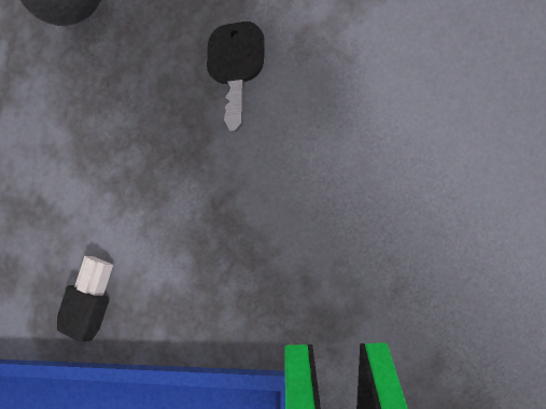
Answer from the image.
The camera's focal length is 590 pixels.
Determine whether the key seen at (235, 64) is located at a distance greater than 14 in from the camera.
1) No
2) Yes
1) No
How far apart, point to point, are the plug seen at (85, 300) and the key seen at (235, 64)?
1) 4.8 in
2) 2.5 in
1) 4.8 in
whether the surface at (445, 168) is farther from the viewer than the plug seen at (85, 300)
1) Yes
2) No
2) No
